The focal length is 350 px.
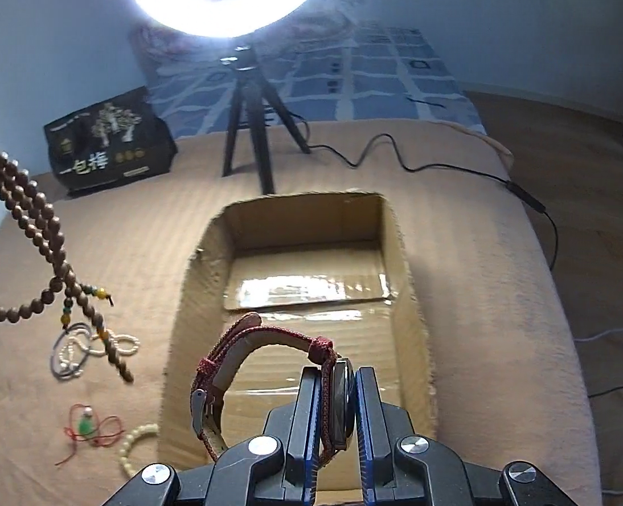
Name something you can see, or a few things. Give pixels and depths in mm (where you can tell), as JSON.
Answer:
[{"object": "green pendant", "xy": [85, 427], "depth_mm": 254}, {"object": "wristwatch", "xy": [345, 402], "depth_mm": 99}, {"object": "black printed carton", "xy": [108, 142], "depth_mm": 493}, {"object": "open cardboard box", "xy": [412, 318], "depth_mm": 240}, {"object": "black tripod", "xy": [253, 125], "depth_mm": 399}, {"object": "ribbed tan cloth", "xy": [27, 410]}]

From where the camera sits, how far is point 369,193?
0.319 meters

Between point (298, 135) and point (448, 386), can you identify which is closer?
point (448, 386)

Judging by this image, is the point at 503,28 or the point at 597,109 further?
the point at 597,109

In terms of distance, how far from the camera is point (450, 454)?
0.068m

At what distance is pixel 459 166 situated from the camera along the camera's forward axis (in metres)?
0.456

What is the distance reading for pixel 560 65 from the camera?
1.200 metres

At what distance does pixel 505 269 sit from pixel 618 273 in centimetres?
68.4

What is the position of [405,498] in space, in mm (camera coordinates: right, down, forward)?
(19, 52, 59)

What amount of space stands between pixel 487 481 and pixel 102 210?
1.941 ft

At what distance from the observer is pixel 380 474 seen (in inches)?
2.61

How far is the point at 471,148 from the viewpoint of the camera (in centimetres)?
48.8

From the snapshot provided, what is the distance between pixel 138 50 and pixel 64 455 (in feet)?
4.009

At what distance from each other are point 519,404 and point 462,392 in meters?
0.052

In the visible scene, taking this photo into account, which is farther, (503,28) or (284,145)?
(503,28)

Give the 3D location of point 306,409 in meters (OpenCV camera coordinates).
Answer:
(-0.002, 0.043, 0.090)

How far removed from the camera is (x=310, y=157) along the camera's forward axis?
0.504 m

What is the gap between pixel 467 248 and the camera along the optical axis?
349mm
